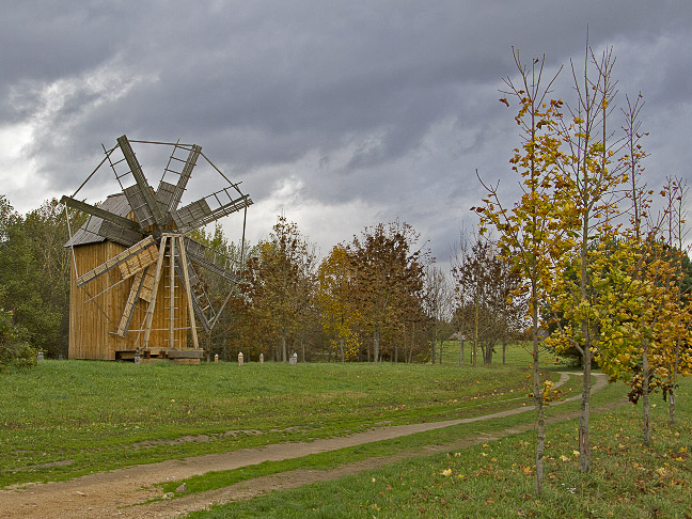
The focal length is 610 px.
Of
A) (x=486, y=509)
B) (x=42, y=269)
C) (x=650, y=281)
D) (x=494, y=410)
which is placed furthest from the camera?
(x=42, y=269)

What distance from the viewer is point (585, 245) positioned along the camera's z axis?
10.5 metres

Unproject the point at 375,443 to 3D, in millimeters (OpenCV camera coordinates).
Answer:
(744, 4724, 15601)

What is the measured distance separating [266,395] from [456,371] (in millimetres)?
18043

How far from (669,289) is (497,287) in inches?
1379

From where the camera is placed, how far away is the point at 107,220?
3094cm

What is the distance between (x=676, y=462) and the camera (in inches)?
484

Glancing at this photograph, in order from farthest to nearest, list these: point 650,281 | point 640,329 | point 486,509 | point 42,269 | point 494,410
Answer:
point 42,269, point 494,410, point 650,281, point 640,329, point 486,509

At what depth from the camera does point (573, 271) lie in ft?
38.0

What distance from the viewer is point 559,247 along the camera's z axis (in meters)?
10.1

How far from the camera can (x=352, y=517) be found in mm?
8285

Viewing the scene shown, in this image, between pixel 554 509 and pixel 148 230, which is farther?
pixel 148 230

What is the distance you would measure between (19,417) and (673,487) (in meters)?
15.3

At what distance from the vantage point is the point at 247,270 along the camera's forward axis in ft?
151

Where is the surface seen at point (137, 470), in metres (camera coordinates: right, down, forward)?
(-4.19, 4.24, 11.99)

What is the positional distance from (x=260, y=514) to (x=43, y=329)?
112 ft

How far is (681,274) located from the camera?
1518 cm

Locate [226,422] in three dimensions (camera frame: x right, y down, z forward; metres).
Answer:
(-3.67, 5.01, 18.51)

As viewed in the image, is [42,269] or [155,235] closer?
[155,235]

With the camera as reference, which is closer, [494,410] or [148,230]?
[494,410]

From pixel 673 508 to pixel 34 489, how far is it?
32.4 ft

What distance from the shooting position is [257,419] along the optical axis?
1944cm

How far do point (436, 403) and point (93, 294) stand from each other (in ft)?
59.5
